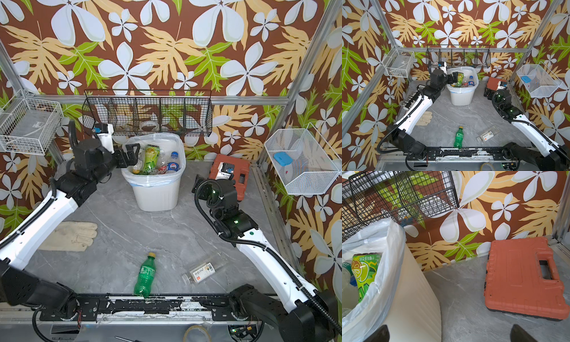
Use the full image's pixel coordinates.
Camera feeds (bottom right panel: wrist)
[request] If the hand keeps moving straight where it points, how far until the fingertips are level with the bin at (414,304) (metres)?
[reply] 0.119 m forward.
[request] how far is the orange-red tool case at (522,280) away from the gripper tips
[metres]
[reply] Around 0.331 m to the orange-red tool case at (522,280).
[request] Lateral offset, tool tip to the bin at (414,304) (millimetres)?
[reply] For the bin at (414,304): 69 mm to the left.
